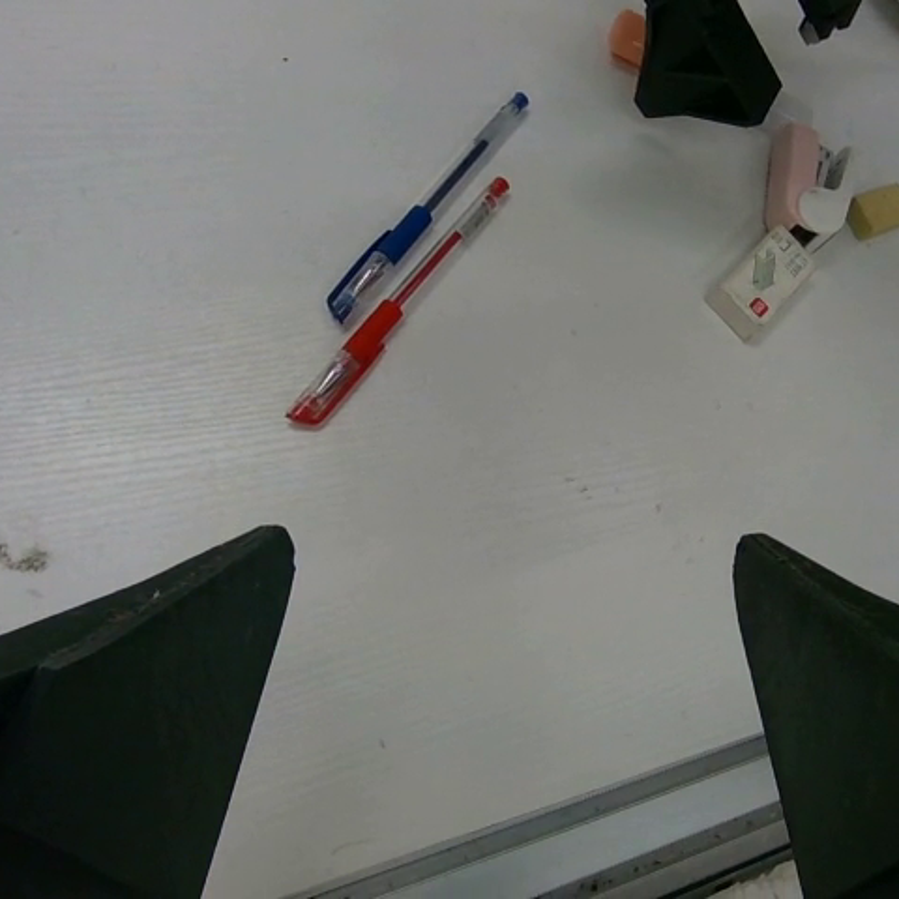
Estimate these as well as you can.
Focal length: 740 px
1. An arrow drawn on the photo from the blue pen seen at (412, 223) to the white eraser seen at (763, 285) points which way horizontally, right or left?
right
2. Is a rightward sweep from the image centre the one that risks meeting the tan block seen at (881, 208)?
yes
3. To help a person at the camera spot the red pen seen at (394, 309), should I tell them it's right or left of the white eraser seen at (763, 285)?
left
4. Would the blue pen seen at (412, 223) have to move rightward in the image to sit directly above or below the tan block seen at (881, 208)?
yes
